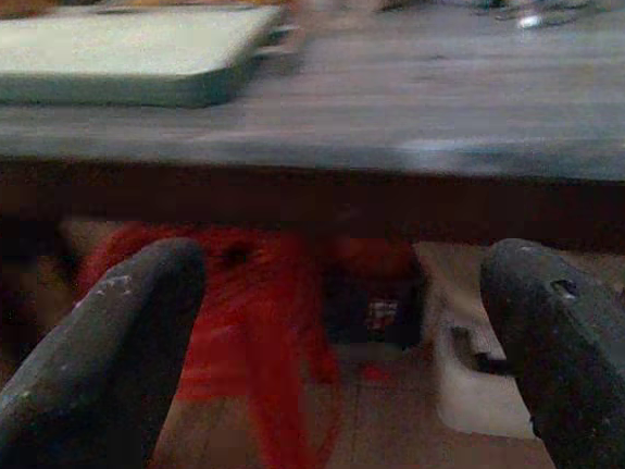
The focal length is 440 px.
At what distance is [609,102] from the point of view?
0.956 feet

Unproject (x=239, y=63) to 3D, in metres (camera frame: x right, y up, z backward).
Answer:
(-0.054, 0.127, -0.331)

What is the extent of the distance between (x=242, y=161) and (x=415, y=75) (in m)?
0.160

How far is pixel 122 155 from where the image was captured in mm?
271

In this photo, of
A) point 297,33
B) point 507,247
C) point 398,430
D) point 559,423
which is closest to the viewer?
point 559,423

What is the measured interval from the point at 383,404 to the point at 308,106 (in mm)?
724

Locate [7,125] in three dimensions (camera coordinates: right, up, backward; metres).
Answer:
(-0.195, 0.069, -0.285)

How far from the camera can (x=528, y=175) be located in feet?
0.817

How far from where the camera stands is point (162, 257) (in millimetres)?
85

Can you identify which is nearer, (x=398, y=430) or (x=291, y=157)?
(x=291, y=157)

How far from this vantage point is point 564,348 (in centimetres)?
6.9

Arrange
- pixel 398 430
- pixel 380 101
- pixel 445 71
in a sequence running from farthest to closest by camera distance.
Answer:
pixel 398 430
pixel 445 71
pixel 380 101

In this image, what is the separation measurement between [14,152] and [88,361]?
0.924ft

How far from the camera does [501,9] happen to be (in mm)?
550

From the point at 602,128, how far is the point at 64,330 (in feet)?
0.976

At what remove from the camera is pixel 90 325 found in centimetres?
6.5

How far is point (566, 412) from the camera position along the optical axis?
0.223 ft

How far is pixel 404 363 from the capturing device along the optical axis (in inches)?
36.42

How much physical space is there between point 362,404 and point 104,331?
0.870 meters

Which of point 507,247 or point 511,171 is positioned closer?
point 507,247

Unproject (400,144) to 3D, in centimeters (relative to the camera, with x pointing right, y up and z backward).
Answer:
(5.0, 5.1, -24.9)

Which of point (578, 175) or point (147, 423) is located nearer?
point (147, 423)

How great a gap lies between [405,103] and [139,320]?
25.8 cm
